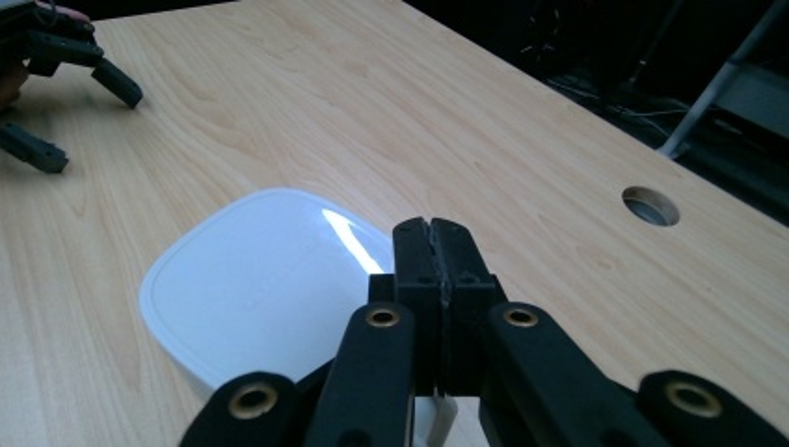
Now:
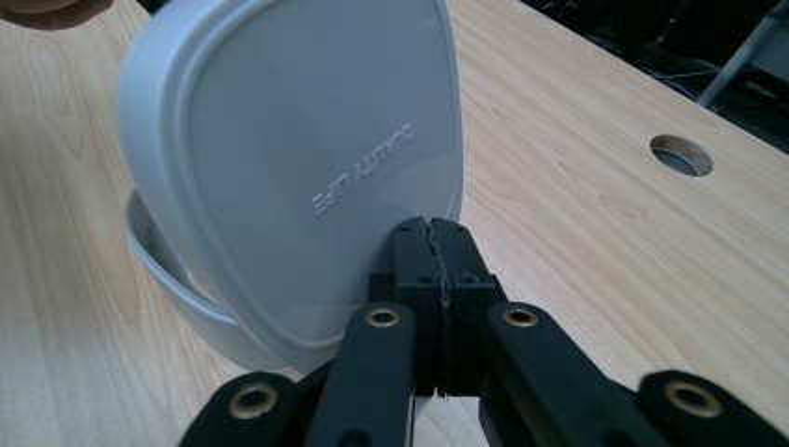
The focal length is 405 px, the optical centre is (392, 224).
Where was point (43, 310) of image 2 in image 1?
[44, 373]
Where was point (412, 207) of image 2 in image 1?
hidden
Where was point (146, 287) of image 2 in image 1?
[146, 348]
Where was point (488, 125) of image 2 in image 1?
[471, 180]
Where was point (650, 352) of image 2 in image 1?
hidden
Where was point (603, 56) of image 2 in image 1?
[577, 111]
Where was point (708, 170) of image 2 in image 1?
[675, 220]
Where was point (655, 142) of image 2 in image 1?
[627, 193]
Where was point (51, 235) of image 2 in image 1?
[53, 297]
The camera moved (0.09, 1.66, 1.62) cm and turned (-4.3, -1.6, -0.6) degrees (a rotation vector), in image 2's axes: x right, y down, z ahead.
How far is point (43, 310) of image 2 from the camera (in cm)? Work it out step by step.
Match in image 1: (44, 373)
Lens distortion: small
Without the rotation = (44, 373) rotated by (4.3, 1.6, 0.6) degrees = (70, 333)
Shift in x = 70 - 43 = 27 px
Pixels from centre = 70 - 392 = -322 px
Depth = (focal length * move right - pixels from centre * move ahead) / shift = (405 * 0.09 - (-322) * 1.62) / 27 = (36.45 - (-521.64)) / 27 = 558.09 / 27 = 20.7 cm
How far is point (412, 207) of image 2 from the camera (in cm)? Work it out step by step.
Match in image 1: hidden, so can't triangulate
Estimated depth: about 12.3 cm
